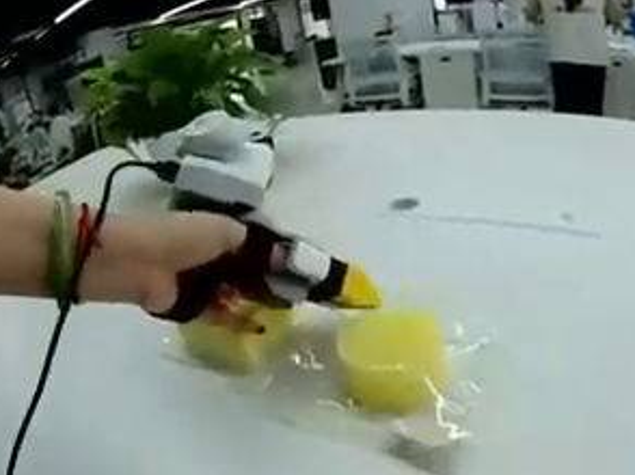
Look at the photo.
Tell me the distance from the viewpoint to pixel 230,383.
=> 14.0 in
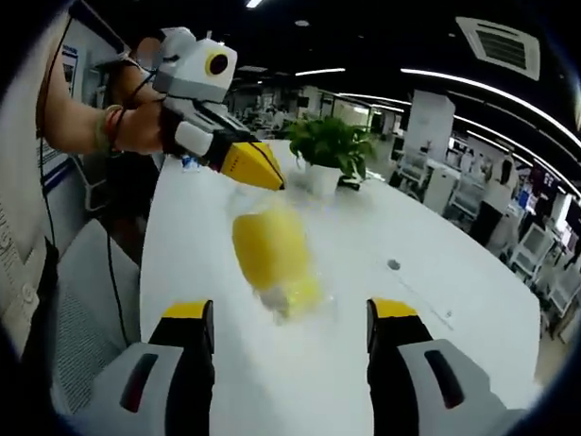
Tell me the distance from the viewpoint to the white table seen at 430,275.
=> 17.8 in
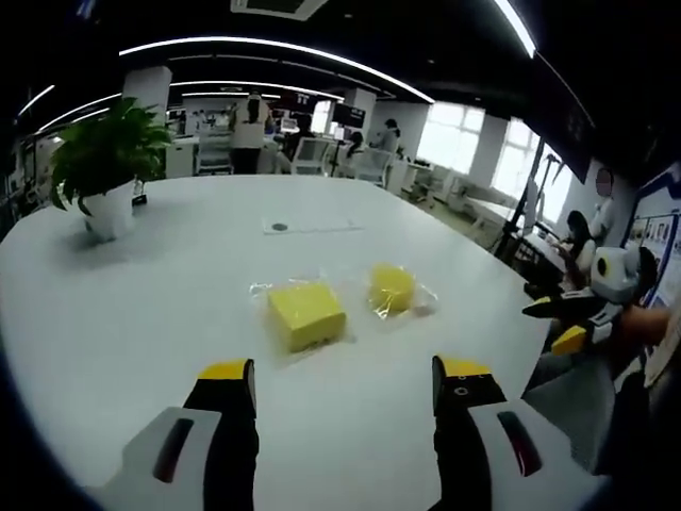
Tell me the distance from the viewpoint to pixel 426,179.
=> 181.1 in
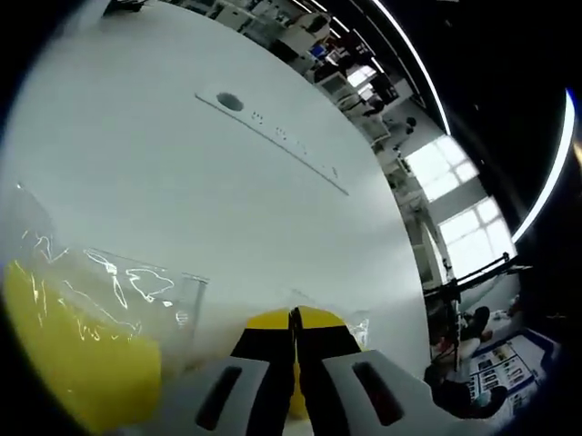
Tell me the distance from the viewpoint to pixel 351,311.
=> 8.1 in
